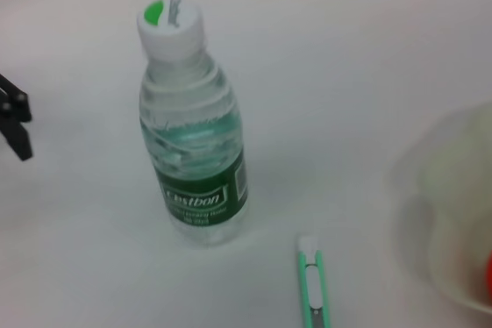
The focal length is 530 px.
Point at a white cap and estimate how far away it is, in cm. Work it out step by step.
Pixel: (170, 24)
Endpoints: (139, 35), (203, 23)
Apparent size = sqrt((203 - 139)^2 + (35 - 23)^2) = 65 px
Physical size ≈ 3.0 cm
Distance from the camera = focal length * physical size / apparent size = 530 * 3.0 / 65 = 24.5 cm
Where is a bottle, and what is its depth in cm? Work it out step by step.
Pixel: (189, 111)
Endpoints: (143, 133), (238, 109)
Apparent size = sqrt((238 - 143)^2 + (133 - 109)^2) = 98 px
Physical size ≈ 5.4 cm
Distance from the camera = focal length * physical size / apparent size = 530 * 5.4 / 98 = 29.2 cm
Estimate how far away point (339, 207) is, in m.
0.38
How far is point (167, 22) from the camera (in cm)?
24.3
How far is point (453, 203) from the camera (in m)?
0.34
